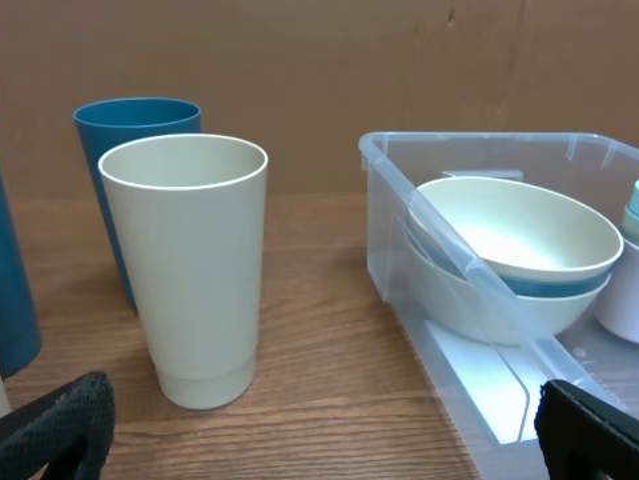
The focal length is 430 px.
### The surface at x=613, y=160 and the surface at x=53, y=104: which one is nearer to the camera? Format: JSON
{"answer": "surface at x=613, y=160"}

### does the surface at x=510, y=348 exceed 3 inches in distance from the camera
Format: JSON
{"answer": true}

### What's the depth to the surface at x=497, y=104 (inches)? Format: JSON
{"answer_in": 23.8}

### How far from the camera would you say the surface at x=290, y=200 is (inches)? Format: JSON
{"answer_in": 23.6}

### What's the z-distance of the surface at x=278, y=52 from the camera (inches)? Format: JSON
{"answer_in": 20.9}

### Would you say the surface at x=205, y=90 sits under 37 inches away from the camera? Format: JSON
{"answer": true}

